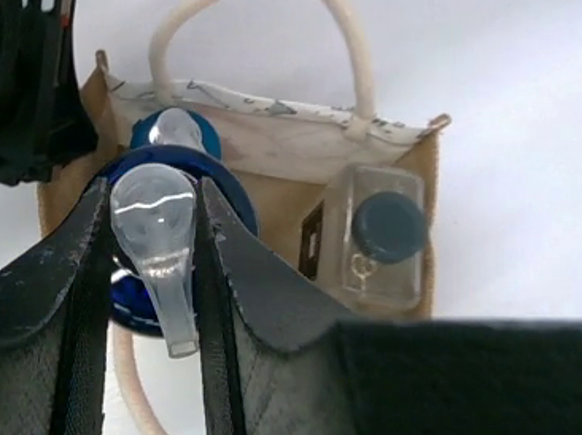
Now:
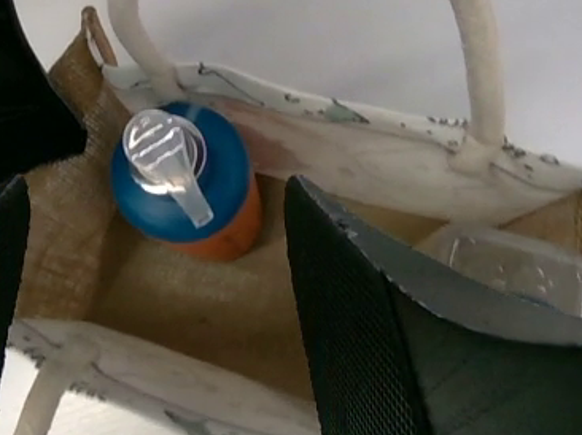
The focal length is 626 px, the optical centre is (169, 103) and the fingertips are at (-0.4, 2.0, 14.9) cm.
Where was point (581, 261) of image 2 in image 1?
[418, 176]
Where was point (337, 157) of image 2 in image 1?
[267, 145]
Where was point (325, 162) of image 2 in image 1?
[257, 150]
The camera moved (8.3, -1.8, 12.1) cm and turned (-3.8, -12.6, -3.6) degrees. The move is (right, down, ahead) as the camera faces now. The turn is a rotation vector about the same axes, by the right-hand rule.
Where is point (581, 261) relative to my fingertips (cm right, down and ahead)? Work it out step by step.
In image 1: (418, 176)
Lens distortion: small
Without the rotation = (418, 176) rotated by (3.8, 12.6, 3.6) degrees = (589, 162)
Disparity in y = 162 - 261 = -99 px
Pixels from centre = 162 - 103 = 59 px
Depth = (focal length × move down - pixels from centre × move ahead) / disparity = (626 × (-1.8) - 59 × 12.1) / (-99) = (-1126.8 - 713.9) / (-99) = -1840.7 / (-99) = 18.6 cm
Right of the camera ≈ 12.4 cm
Down from the camera ≈ 4.8 cm
From the fingertips = (right, down, depth) - fingertips = (12.4, 4.8, 18.6) - (-0.4, 2.0, 14.9) = (12.8, 2.8, 3.7) cm
If I closed now, would that point be between the fingertips? no
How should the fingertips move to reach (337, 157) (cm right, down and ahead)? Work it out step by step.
In image 1: (267, 145)
Lens distortion: small
Without the rotation = (267, 145) rotated by (3.8, 12.6, 3.6) degrees = (413, 116)
Disparity in x = 413 - 337 = 76 px
Pixels from centre = 413 - 169 = 244 px
Depth = (focal length × move right - pixels from centre × move ahead) / disparity = (626 × 8.3 - 244 × 12.1) / 76 = (5195.8 - 2952.4) / 76 = 2243.4 / 76 = 29.5 cm
Right of the camera = (x - centre x) × depth / focal length = (337 - 169) × 29.5 / 626 = 7.9 cm
Down from the camera = (y - centre y) × depth / focal length = (157 - 103) × 29.5 / 626 = 2.5 cm
From the fingertips = (right, down, depth) - fingertips = (7.9, 2.5, 29.5) - (-0.4, 2.0, 14.9) = (8.3, 0.5, 14.6) cm
If I closed now, would that point be between the fingertips? no
